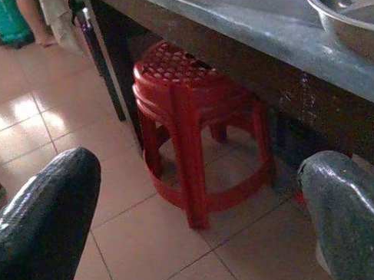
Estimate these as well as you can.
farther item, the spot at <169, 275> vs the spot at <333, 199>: The spot at <169, 275>.
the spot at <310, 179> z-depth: 9 cm.
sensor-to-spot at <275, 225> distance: 88 cm.
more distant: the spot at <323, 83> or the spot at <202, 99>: The spot at <202, 99>.
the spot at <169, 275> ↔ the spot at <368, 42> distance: 80 cm.
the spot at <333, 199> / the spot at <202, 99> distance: 57 cm.
